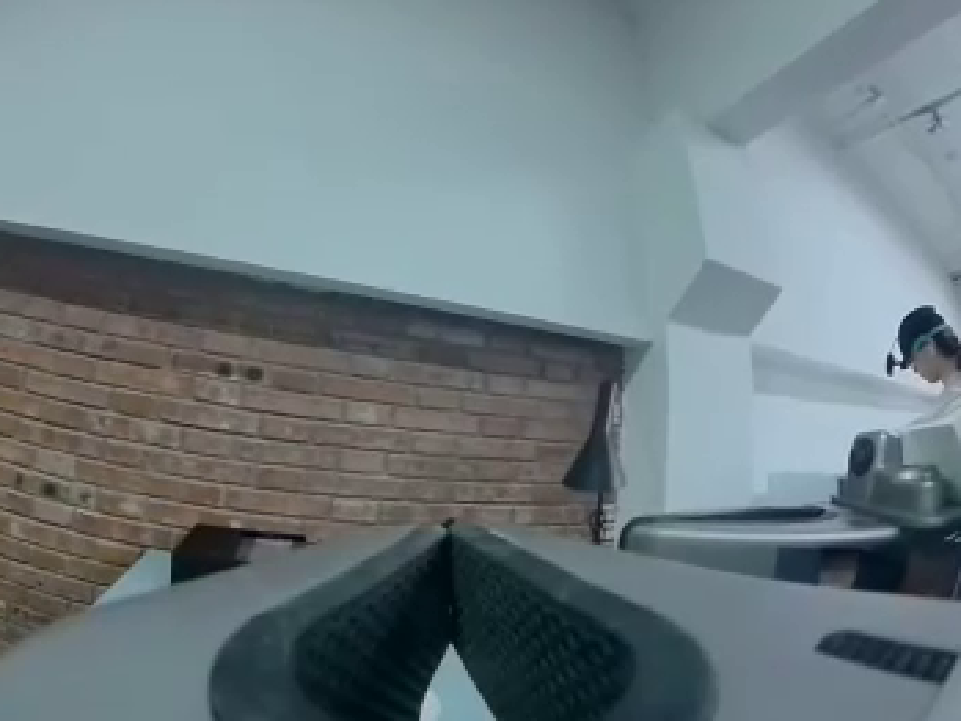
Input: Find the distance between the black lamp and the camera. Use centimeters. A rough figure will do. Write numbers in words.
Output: eighty-five centimetres
